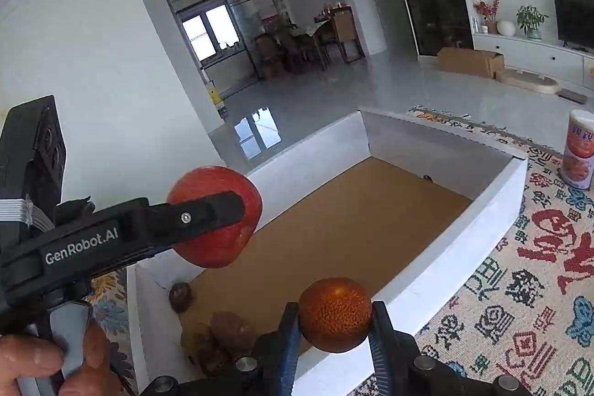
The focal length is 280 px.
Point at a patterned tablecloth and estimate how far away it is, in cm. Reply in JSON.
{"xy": [535, 335], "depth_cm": 22.2}
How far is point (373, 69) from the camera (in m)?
2.956
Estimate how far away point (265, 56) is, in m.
4.146
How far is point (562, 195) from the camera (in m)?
0.323
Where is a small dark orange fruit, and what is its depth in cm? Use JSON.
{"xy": [335, 321], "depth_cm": 11.1}
